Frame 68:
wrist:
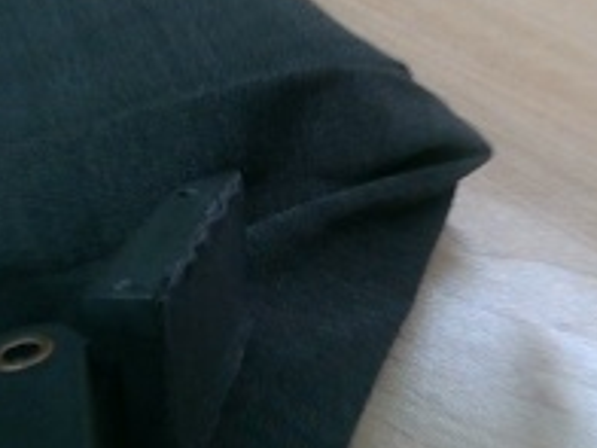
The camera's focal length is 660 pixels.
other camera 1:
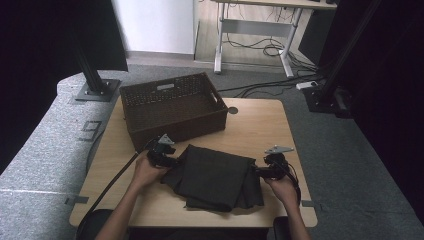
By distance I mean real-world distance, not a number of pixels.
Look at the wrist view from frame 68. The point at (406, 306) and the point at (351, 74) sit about 5 centimetres from each other.
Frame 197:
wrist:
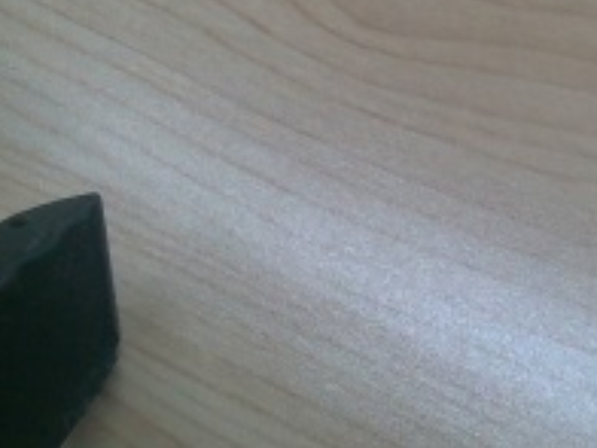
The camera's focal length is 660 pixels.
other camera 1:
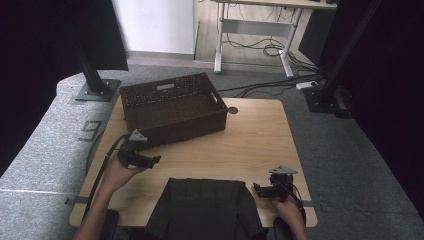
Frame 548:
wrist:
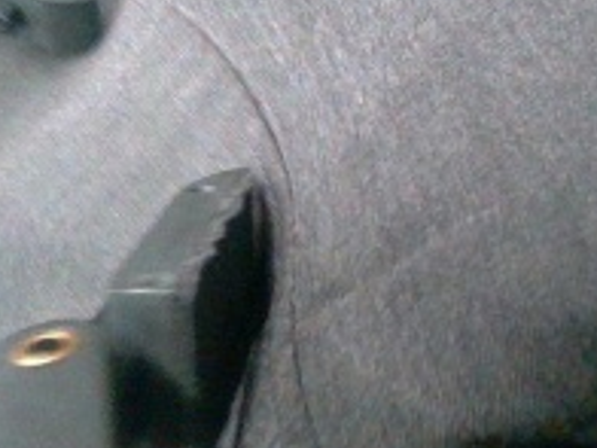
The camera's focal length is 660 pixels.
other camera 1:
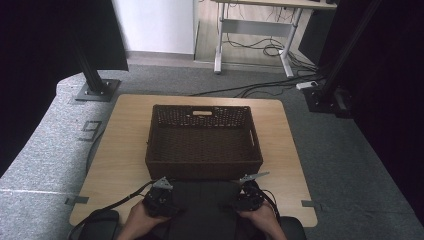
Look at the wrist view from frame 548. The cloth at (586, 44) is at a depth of 9 centimetres.
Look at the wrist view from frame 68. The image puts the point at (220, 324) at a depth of 9 centimetres.
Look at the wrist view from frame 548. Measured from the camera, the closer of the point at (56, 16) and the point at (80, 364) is the point at (80, 364).
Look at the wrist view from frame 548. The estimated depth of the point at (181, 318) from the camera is 8 centimetres.
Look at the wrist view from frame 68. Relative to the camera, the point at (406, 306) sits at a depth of 14 centimetres.
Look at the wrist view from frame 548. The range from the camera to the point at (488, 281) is 8 centimetres.
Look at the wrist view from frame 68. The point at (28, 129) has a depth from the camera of 15 centimetres.
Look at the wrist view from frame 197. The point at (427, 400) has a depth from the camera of 10 centimetres.
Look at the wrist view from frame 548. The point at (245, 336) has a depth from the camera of 10 centimetres.
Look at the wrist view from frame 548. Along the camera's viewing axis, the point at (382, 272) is 9 centimetres out.
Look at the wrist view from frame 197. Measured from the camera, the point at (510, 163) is 11 centimetres away.
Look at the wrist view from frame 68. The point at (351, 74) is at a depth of 15 centimetres.
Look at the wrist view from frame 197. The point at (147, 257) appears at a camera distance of 11 centimetres.
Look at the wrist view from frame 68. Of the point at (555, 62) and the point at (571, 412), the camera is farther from the point at (555, 62).
